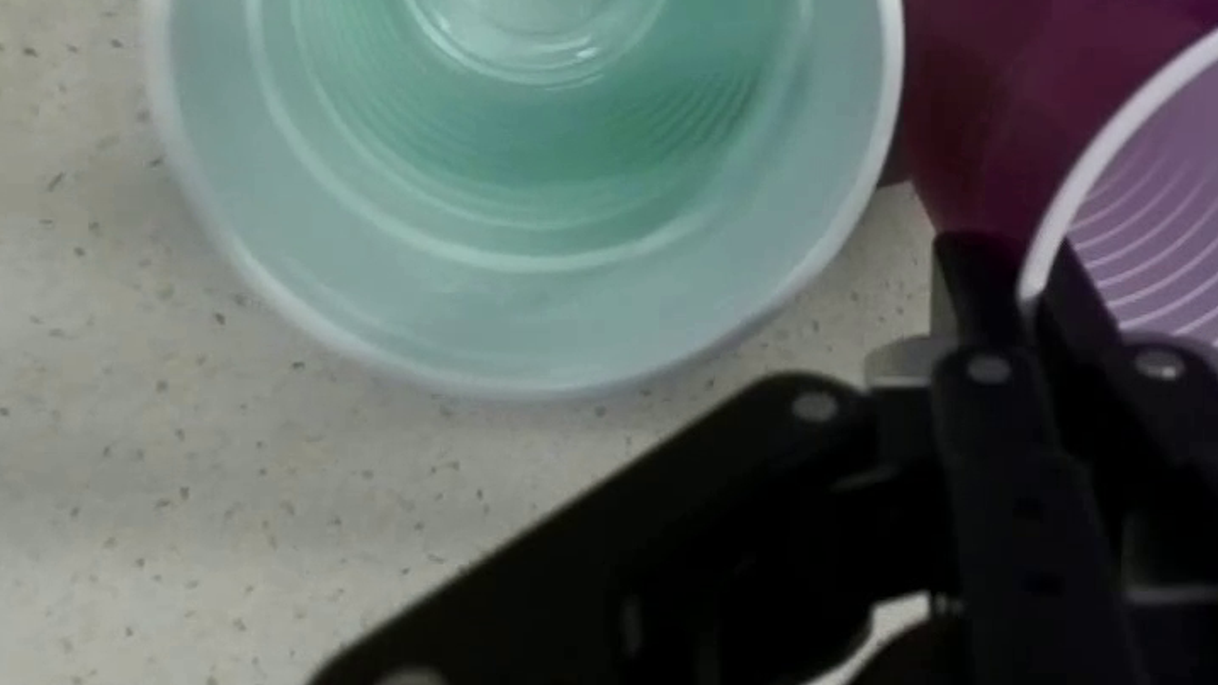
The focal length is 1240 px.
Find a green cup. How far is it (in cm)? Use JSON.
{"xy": [530, 21], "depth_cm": 26.8}
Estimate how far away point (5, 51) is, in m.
0.259
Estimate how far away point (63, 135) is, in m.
0.266
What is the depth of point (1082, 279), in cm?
15.3
